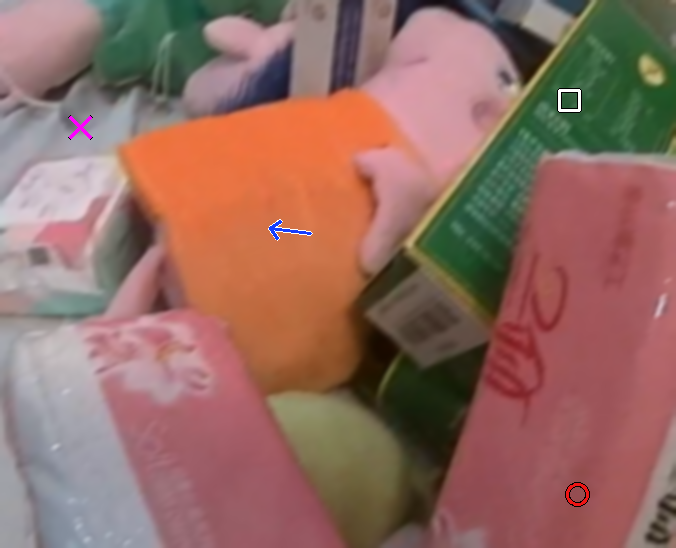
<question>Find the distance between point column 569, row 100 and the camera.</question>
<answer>about 18.6 cm</answer>
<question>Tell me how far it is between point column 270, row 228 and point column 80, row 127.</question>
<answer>about 24.8 cm</answer>
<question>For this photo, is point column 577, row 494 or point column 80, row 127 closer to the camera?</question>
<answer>point column 577, row 494</answer>
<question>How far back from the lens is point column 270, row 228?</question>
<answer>about 19.9 cm</answer>
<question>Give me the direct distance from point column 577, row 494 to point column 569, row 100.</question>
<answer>about 12.6 cm</answer>
